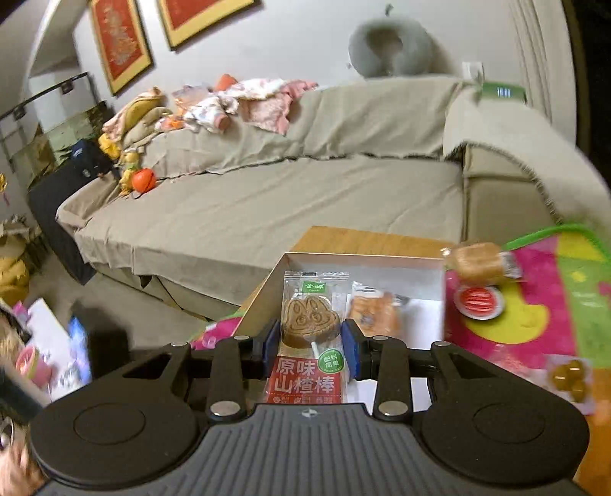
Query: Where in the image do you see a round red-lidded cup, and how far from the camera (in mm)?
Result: column 477, row 301, 291 mm
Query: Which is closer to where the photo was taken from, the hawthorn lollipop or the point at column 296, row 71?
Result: hawthorn lollipop
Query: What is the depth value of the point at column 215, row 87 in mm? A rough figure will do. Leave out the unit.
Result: 1321
